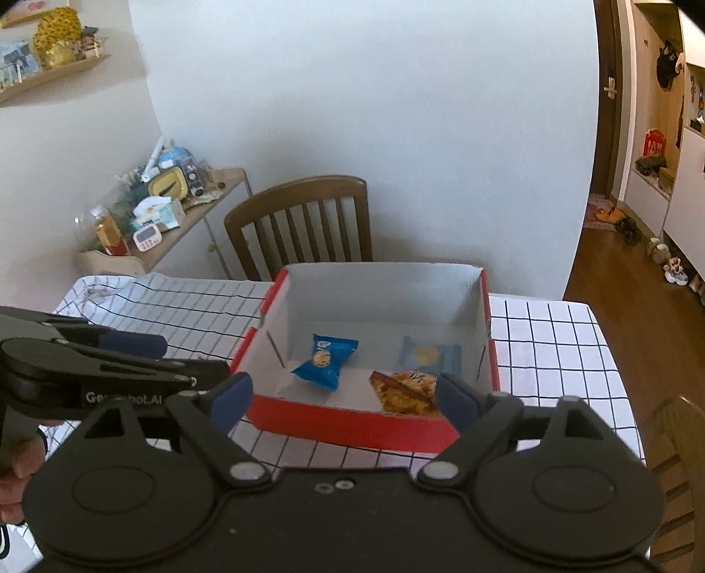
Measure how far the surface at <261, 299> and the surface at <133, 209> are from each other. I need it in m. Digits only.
0.674

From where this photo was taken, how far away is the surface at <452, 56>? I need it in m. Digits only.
0.749

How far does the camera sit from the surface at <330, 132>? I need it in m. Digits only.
1.013

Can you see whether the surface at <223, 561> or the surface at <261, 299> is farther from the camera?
surface at <261, 299>

